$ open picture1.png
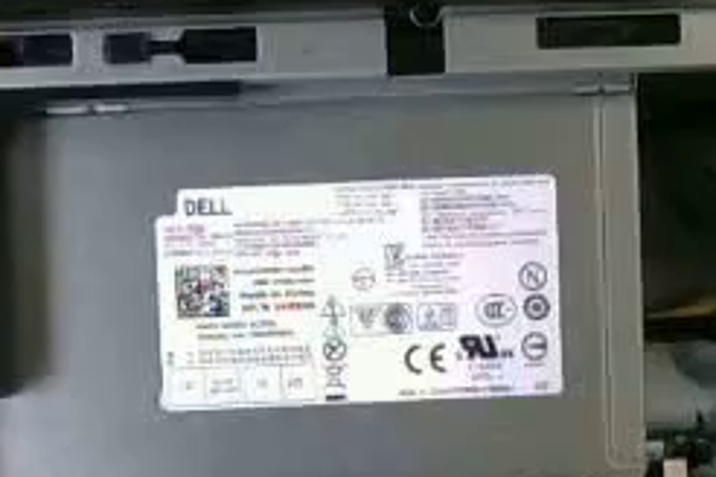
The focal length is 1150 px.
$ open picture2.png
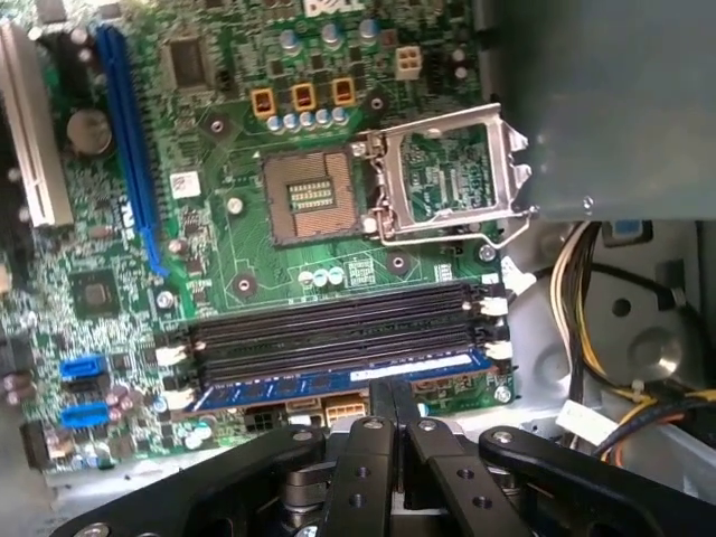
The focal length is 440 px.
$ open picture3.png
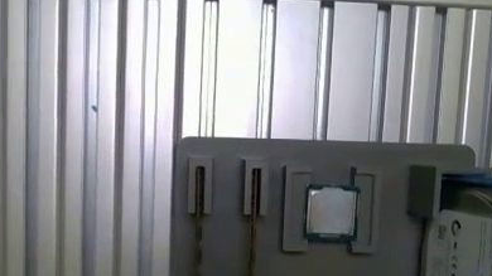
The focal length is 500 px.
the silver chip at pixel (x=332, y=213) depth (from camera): 33 centimeters
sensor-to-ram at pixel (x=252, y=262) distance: 34 centimeters
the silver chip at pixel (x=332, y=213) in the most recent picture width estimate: 3 centimeters
